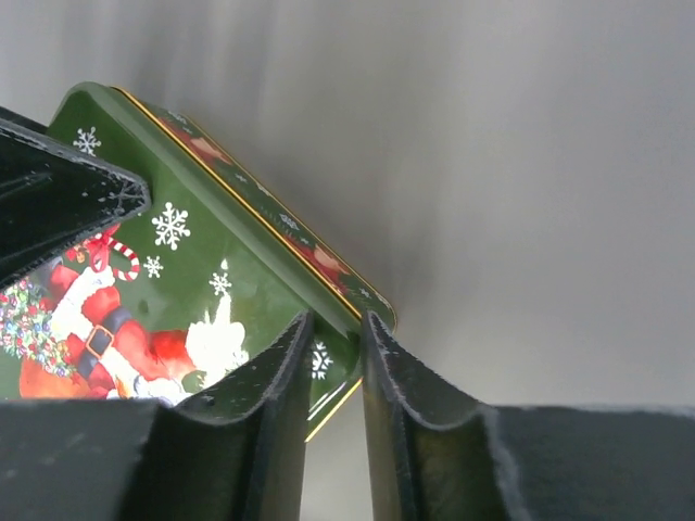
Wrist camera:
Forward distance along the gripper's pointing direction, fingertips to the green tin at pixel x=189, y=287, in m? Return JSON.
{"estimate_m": 0.020}
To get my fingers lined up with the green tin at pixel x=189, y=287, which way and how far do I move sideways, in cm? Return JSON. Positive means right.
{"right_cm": -5.8}
